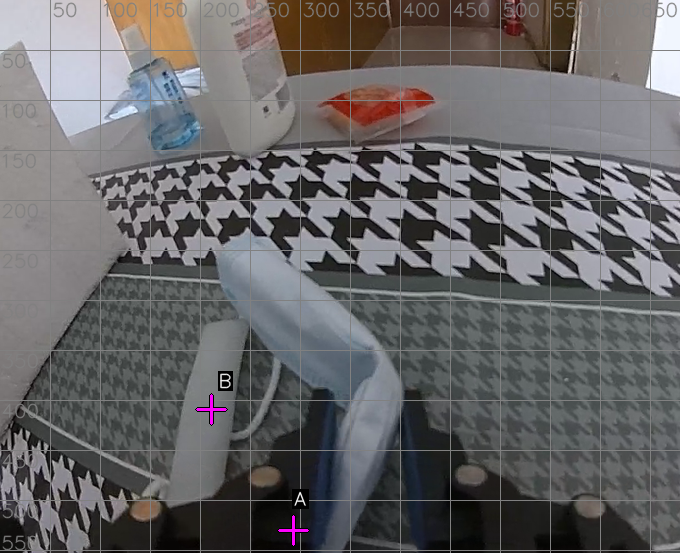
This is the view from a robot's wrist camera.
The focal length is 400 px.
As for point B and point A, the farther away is point B.
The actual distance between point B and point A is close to three inches.
